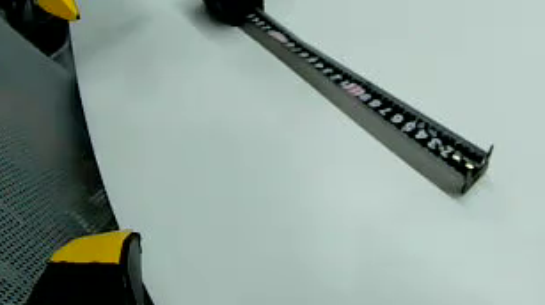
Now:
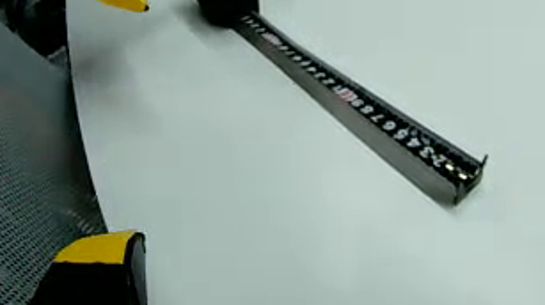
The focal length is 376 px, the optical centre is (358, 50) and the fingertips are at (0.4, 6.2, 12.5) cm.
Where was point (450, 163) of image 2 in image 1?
[458, 154]
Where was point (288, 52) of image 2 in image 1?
[294, 49]
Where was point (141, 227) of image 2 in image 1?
[138, 226]
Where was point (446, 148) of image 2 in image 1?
[453, 139]
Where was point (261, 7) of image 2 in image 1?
[266, 5]
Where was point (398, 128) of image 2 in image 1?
[406, 121]
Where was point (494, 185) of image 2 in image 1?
[499, 176]
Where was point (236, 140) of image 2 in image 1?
[245, 135]
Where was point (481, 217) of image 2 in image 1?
[488, 206]
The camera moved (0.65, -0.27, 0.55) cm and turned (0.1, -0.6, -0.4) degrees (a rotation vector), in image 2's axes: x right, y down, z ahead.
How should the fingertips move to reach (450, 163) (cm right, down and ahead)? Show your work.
Match in image 1: (458, 154)
Lens distortion: too large to triangulate
Depth ≈ 18.9 cm
Right of the camera ≈ 4.9 cm
Down from the camera ≈ 6.0 cm
From the fingertips = (right, down, depth) - fingertips = (4.9, 6.0, 18.9) - (0.4, 6.2, 12.5) = (4.5, -0.2, 6.4) cm
Would closing now pinch that exact spot? no
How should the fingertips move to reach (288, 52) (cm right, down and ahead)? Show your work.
Match in image 1: (294, 49)
Lens distortion: small
Without the rotation = (294, 49) rotated by (-0.1, 0.6, 0.4) degrees = (298, 49)
Disparity in x = 298 - 288 = 10 px
Pixels from centre = 298 - 358 = -60 px
Depth = (focal length × move right - pixels from centre × move ahead) / disparity = (376 × 0.65 - (-60) × 0.55) / 10 = (244.4 - (-33)) / 10 = 277.4 / 10 = 27.7 cm
Right of the camera = (x - centre x) × depth / focal length = (288 - 358) × 27.7 / 376 = -5.2 cm
Down from the camera = (y - centre y) × depth / focal length = (52 - 50) × 27.7 / 376 = 0.1 cm
From the fingertips = (right, down, depth) - fingertips = (-5.2, 0.1, 27.7) - (0.4, 6.2, 12.5) = (-5.6, -6.1, 15.2) cm
Would closing now pinch that exact spot? no
